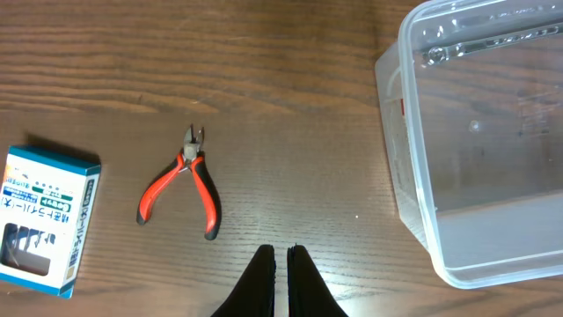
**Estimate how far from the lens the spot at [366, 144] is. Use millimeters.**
The spot at [366, 144] sits about 277 mm away.

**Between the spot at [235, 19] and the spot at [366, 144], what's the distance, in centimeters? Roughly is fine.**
About 17 cm, straight-line.

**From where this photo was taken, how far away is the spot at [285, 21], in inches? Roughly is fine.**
It's about 11 in away.

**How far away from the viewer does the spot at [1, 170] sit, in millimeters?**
That's 289 mm.

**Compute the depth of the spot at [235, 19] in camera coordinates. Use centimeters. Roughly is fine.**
Its depth is about 27 cm.

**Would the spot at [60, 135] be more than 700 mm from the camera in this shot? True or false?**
False

